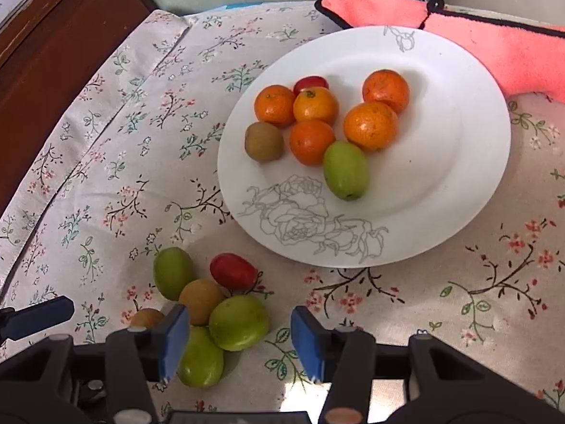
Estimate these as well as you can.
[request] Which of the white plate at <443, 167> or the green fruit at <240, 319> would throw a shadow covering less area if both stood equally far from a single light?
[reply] the green fruit
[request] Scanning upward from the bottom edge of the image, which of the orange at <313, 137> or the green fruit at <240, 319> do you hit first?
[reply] the green fruit
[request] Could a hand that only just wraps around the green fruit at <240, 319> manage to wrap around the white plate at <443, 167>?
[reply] no
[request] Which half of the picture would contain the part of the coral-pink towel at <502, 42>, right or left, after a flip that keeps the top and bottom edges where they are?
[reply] left
